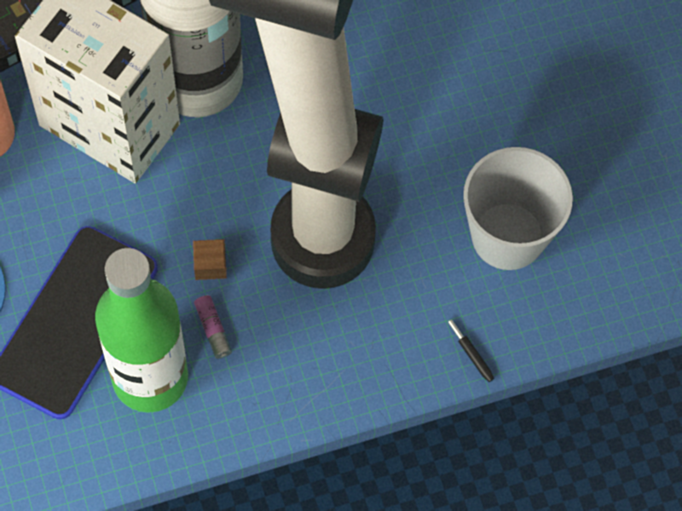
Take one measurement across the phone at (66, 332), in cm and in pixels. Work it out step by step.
Real size ~ 15.2 cm
Edge pixels: (24, 402), (121, 242)
Size in pixels = sqrt((121 - 24)**2 + (402 - 242)**2) = 187 px
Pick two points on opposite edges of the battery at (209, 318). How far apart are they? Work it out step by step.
Real size ~ 5.3 cm
Edge pixels: (201, 296), (224, 357)
Size in pixels = sqrt((224 - 201)**2 + (357 - 296)**2) = 65 px
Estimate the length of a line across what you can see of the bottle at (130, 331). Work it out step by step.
Real size ~ 5.8 cm
Edge pixels: (100, 336), (180, 323)
Size in pixels = sqrt((180 - 100)**2 + (336 - 323)**2) = 81 px
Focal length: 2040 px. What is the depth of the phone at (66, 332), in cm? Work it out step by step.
Distance from the camera = focal length * real size / size in pixels = 2040 * 15.2 / 187 = 165.8 cm
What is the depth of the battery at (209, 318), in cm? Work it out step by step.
Distance from the camera = focal length * real size / size in pixels = 2040 * 5.3 / 65 = 166.3 cm
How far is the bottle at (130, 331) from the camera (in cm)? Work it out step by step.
Distance from the camera = focal length * real size / size in pixels = 2040 * 5.8 / 81 = 146.1 cm
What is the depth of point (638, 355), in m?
1.641
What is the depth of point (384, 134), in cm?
168.7
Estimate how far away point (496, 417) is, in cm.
250.4
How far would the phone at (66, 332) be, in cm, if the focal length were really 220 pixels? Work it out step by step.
Distance from the camera = focal length * real size / size in pixels = 220 * 15.2 / 187 = 17.9 cm
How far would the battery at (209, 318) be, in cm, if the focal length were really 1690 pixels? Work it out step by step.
Distance from the camera = focal length * real size / size in pixels = 1690 * 5.3 / 65 = 137.8 cm
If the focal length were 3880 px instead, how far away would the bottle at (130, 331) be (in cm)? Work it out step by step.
Distance from the camera = focal length * real size / size in pixels = 3880 * 5.8 / 81 = 277.8 cm
